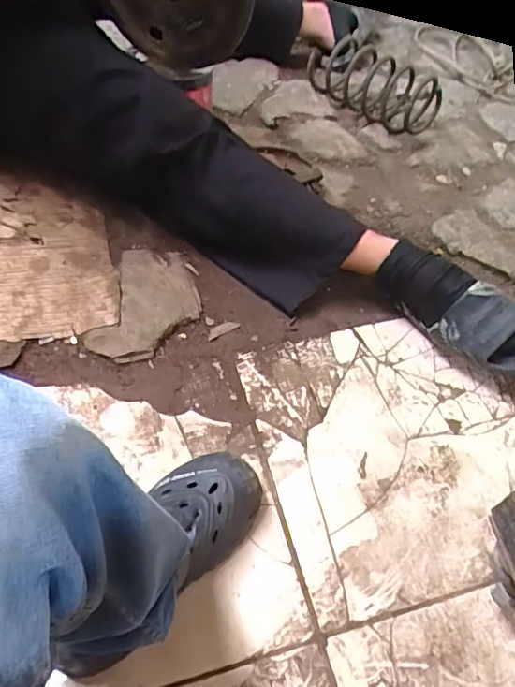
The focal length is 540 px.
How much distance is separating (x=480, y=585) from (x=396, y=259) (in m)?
0.438

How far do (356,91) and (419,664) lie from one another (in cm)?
107.2

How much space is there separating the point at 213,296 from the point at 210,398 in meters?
0.184

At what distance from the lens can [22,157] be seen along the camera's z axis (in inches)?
38.19

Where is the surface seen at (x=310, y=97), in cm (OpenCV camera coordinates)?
(11.7, -54.3, 118.2)

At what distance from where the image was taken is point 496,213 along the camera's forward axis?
0.978 metres

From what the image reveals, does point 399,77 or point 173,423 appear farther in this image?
point 399,77

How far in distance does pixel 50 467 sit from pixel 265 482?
0.484 meters

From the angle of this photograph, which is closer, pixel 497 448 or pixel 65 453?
pixel 65 453

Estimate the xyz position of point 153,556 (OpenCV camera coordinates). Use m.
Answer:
(-0.075, 0.154, 0.387)

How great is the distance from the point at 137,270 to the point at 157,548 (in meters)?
0.546

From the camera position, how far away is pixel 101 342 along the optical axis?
0.783 meters

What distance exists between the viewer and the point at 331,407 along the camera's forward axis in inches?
29.89

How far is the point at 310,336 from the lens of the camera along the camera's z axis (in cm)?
84.2

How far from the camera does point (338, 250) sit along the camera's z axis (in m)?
0.811

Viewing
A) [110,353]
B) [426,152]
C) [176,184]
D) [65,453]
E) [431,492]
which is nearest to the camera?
[65,453]

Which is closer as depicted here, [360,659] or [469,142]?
[360,659]

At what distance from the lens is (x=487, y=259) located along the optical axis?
3.005 ft

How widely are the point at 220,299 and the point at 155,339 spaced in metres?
0.130

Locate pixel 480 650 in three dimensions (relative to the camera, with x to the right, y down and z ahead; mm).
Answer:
(246, 339, 590)

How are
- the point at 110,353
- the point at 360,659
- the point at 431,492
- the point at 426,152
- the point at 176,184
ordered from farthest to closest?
the point at 426,152 → the point at 176,184 → the point at 110,353 → the point at 431,492 → the point at 360,659

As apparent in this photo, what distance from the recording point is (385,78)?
114.8cm

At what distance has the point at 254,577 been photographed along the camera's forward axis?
2.041 ft
